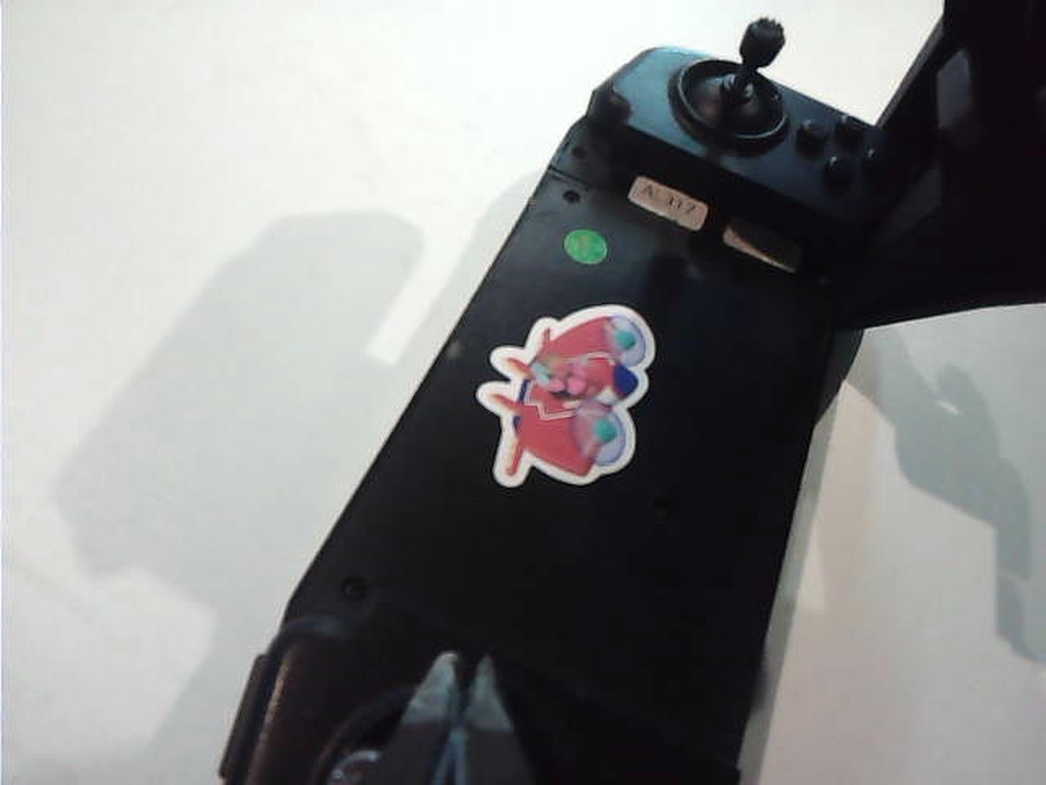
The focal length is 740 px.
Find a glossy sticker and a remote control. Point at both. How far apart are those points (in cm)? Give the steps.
Glossy sticker: at (567, 394), depth: about 15.4 cm
Remote control: at (654, 542), depth: about 14.1 cm
Difference in the image plane: about 3.2 cm
Depth difference = 15.4 - 14.1 = 1.3 cm
Distance = sqrt(difference in the image plane^2 + depth difference^2) = sqrt(3.2^2 + 1.3^2) = 3.5 cm
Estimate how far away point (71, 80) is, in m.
0.181
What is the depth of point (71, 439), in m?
0.149
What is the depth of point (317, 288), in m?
0.179
